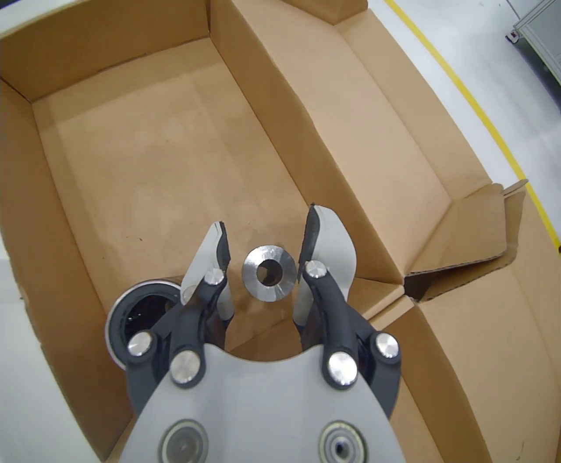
Query: Give me the range from the camera to the point at 431,427. Answer in cm. Tell me briefly.
Result: 17.8 centimeters or so.
Query: What's the length of the vector from the point at 313,392 to the point at 416,291? Answer in cm. Answer in a sentence.
Result: I'd say 12.2 centimeters.
Query: The point at 313,392 closer than the point at 416,291?
Result: yep
Query: At what distance from the camera does the point at 197,320 appear? Answer in cm. Answer in a sentence.
Result: It's about 7.1 centimeters away.
